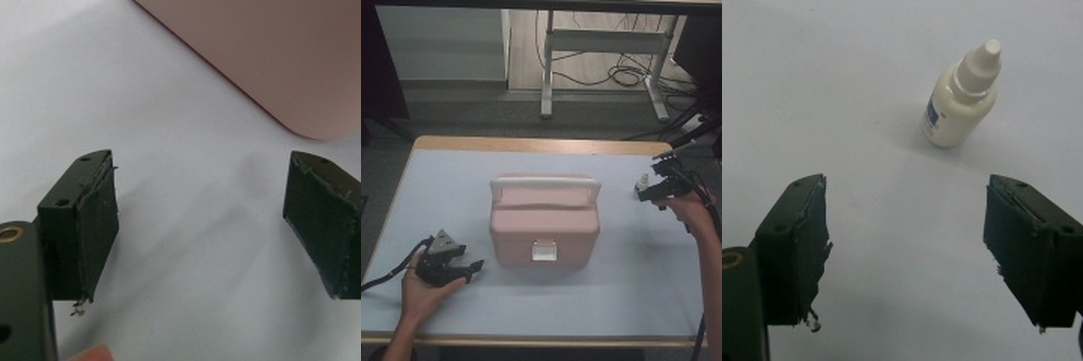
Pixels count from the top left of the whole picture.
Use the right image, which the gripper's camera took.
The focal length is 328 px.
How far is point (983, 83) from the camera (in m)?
0.14
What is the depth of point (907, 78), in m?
0.22
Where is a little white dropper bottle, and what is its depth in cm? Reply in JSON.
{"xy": [960, 96], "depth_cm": 15.6}
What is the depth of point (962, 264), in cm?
19.3
